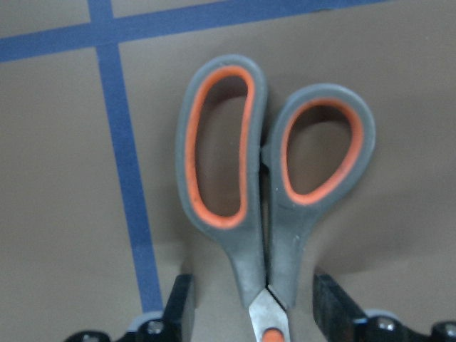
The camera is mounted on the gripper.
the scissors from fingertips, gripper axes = Right by 0.4 centimetres / up by 1.2 centimetres / back by 1.7 centimetres
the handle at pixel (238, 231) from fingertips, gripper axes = Left by 0.8 centimetres / up by 3.6 centimetres / back by 2.2 centimetres
